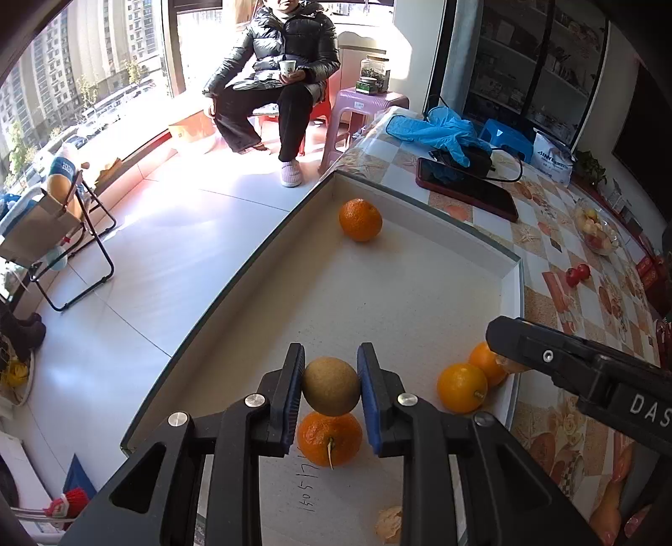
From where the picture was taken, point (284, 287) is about 7.7 in away.
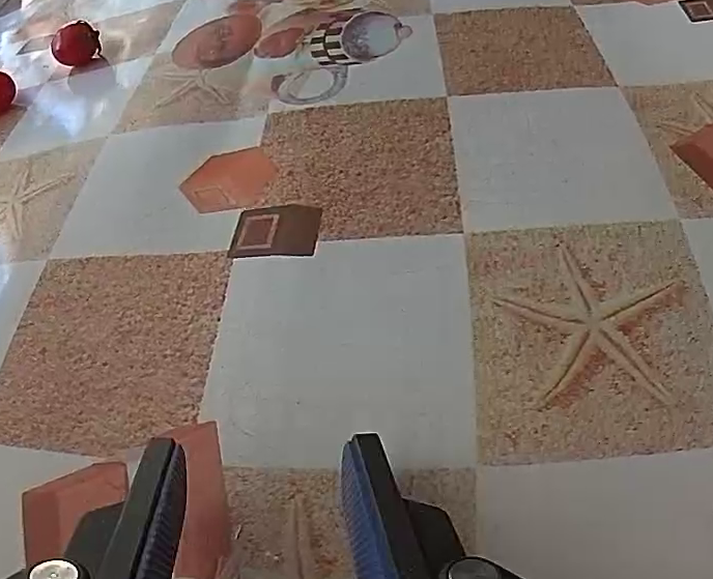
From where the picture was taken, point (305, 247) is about 6.8 in away.
